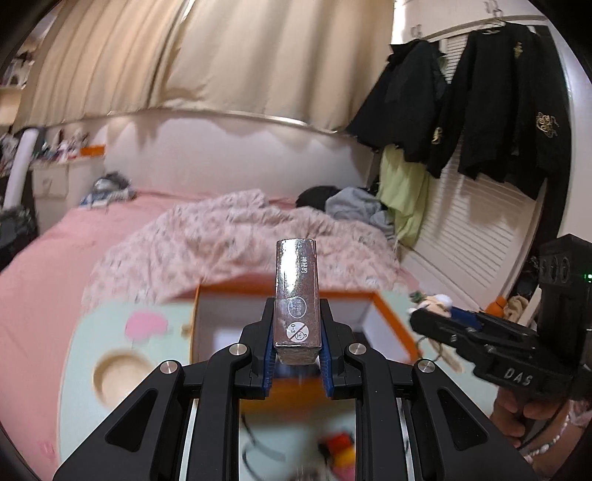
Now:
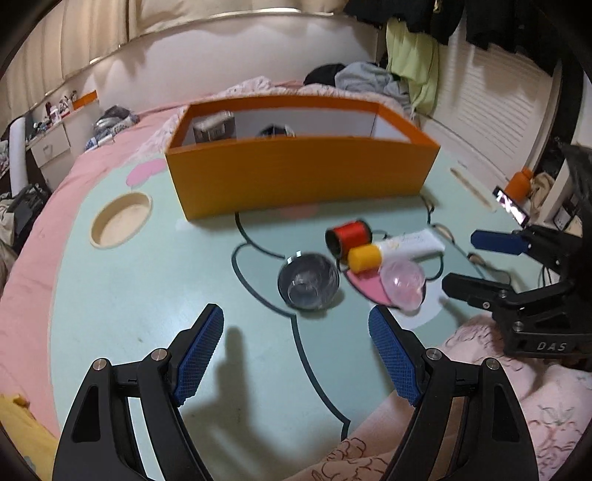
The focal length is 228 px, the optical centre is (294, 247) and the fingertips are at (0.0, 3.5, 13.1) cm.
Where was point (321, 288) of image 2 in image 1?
out of view
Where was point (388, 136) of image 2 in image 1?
[379, 333]
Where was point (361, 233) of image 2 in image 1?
[346, 444]
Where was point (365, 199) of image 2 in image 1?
[350, 398]
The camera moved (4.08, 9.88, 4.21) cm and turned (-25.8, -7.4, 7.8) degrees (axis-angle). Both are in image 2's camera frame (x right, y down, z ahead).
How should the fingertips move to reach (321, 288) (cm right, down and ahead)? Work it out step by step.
Match in image 1: out of view, so can't triangulate
Depth ~ 13.2 cm
Right of the camera = (x - centre x) * depth / focal length = (321 - 294) * 13.2 / 228 = 1.6 cm
Down from the camera = (y - centre y) * depth / focal length = (288 - 247) * 13.2 / 228 = 2.4 cm
Offset = (right, down, depth) - fingertips = (1.6, 2.4, 13.2) - (0.0, 3.5, 13.1) = (1.6, -1.1, 0.1) cm
Would closing now pinch that exact spot? maybe
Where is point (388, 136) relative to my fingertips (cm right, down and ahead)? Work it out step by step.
Match in image 1: (379, 333)
Lens distortion: too large to triangulate
Depth ~ 24.6 cm
Right of the camera ~ 11.8 cm
Down from the camera ~ -14.1 cm
Offset = (right, down, depth) - fingertips = (11.8, -14.1, 24.6) - (0.0, 3.5, 13.1) = (11.8, -17.6, 11.5) cm
Would closing now pinch that exact spot? no
